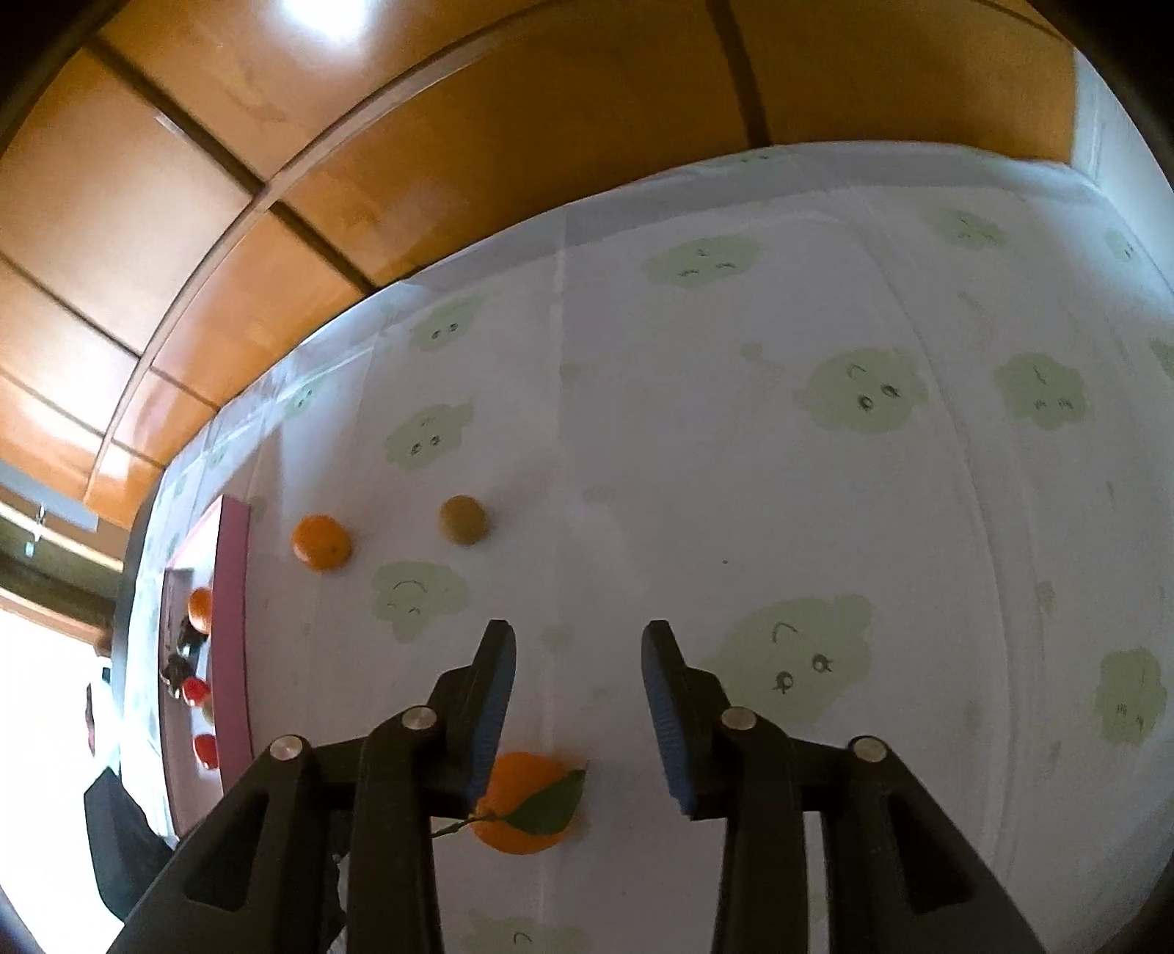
(1) For a two-finger grasp, how wide is the tan round fruit at (462, 514), in inches? Round it. Number only.
Solution: 1
(2) How far does the tan round fruit at (462, 514) lie from the point of view of this shot, in inches? Round it. Number only.
Solution: 8
(3) How far is the green leaf at (548, 809) from me, looking through this camera, in inches? Round it. Number only.
Solution: 5
